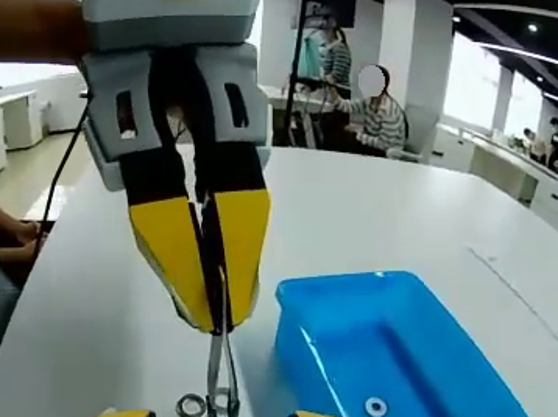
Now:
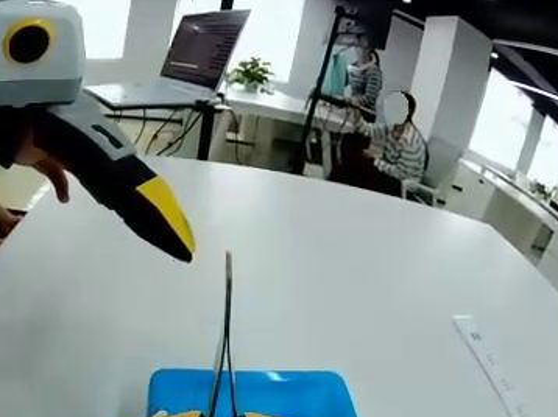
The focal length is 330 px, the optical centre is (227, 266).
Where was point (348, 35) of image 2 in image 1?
[316, 17]
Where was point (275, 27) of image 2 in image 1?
hidden
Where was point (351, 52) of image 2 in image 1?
[319, 33]
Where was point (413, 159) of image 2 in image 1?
[394, 129]
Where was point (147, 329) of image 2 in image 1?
hidden
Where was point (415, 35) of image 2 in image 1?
[376, 9]
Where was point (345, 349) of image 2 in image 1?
hidden
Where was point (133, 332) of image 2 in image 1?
hidden
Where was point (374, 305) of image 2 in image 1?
[402, 240]
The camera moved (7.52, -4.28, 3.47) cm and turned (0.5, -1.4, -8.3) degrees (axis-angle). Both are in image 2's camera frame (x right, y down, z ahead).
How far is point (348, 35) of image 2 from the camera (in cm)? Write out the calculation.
In image 1: (316, 17)
Lens distortion: too large to triangulate
Depth by eye ~ 142.8 cm
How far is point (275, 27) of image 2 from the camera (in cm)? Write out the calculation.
In image 1: hidden, so can't triangulate
Depth by eye ~ 328.6 cm
